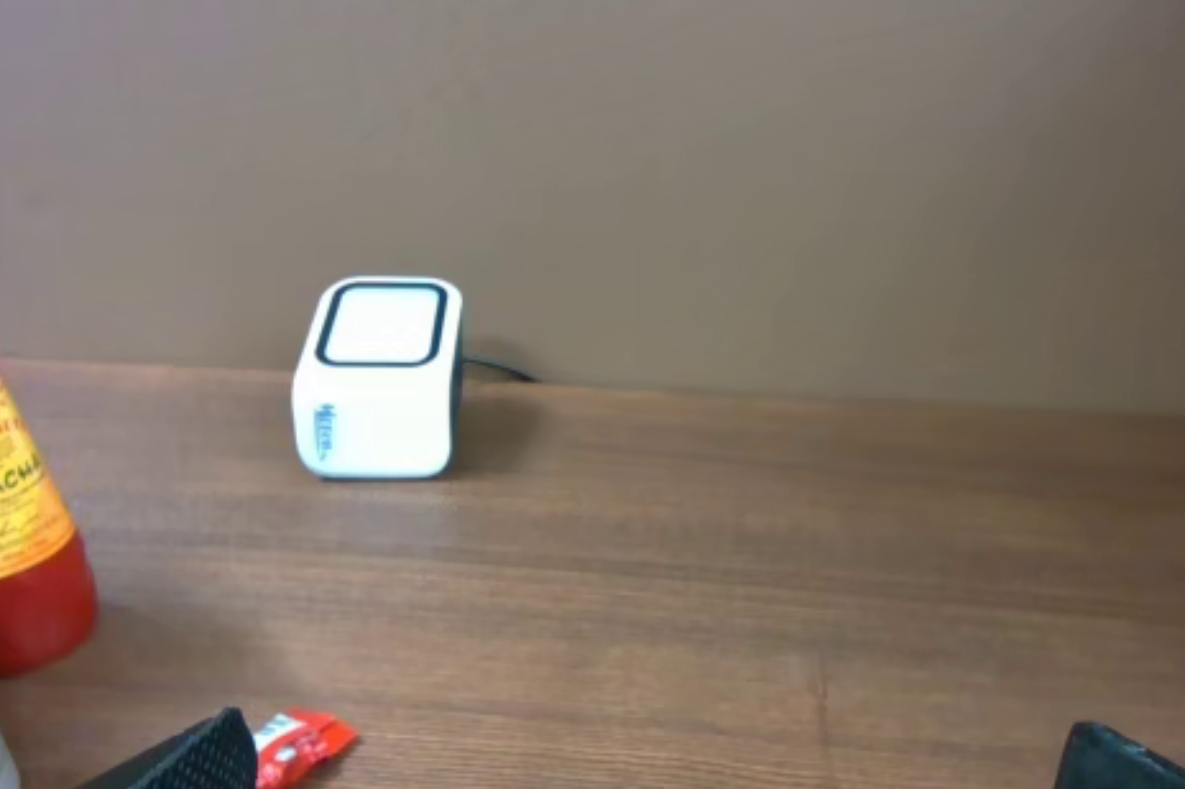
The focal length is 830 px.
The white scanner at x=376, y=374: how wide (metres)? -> 0.092
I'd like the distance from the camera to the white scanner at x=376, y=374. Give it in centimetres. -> 47.7
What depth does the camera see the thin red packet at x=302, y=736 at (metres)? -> 0.306
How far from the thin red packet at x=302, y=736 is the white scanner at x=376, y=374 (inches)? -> 9.1
